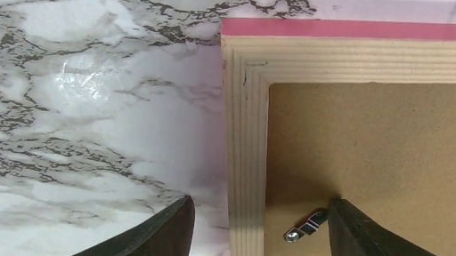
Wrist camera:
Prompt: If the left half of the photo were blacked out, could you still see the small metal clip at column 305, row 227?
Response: Yes

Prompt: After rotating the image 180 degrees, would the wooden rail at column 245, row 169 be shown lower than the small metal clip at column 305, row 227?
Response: Yes

